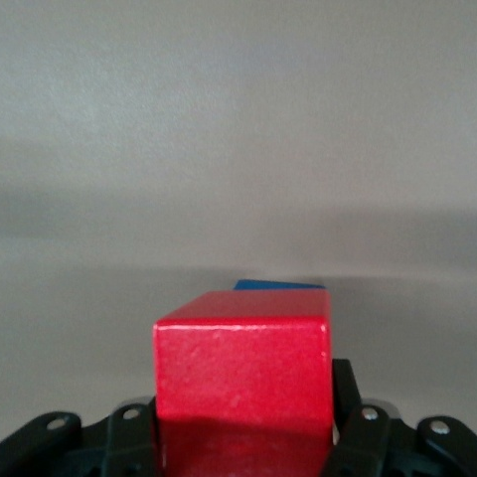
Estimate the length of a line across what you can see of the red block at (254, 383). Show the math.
Actual size ~ 5.0 cm
Edge pixels: (157, 386), (331, 382)
Size in the image = sqrt((331 - 157)**2 + (386 - 382)**2) = 174 px
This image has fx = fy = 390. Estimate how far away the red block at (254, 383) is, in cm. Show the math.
Depth = focal length * actual size / size in the image = 390 * 5.0 / 174 = 11.2 cm
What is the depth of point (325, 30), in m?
0.191
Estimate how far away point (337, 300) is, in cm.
21.6
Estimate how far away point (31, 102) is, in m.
0.202
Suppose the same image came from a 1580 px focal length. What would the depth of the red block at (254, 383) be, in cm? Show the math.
Depth = focal length * actual size / size in the image = 1580 * 5.0 / 174 = 45.4 cm
